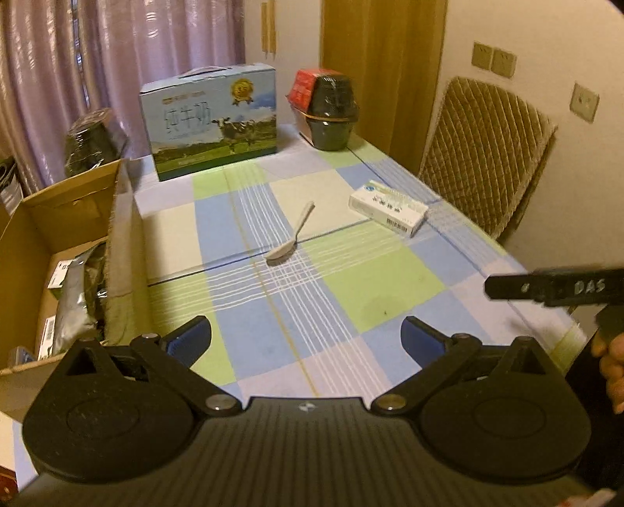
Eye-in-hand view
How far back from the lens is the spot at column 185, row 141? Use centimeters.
51.8 centimeters
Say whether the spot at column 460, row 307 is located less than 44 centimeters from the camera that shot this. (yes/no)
yes
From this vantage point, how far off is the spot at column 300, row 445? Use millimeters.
47 millimeters
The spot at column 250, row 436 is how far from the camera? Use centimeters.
4.9 centimeters
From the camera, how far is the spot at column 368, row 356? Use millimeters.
294 millimeters
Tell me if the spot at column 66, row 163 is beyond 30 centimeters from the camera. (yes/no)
yes
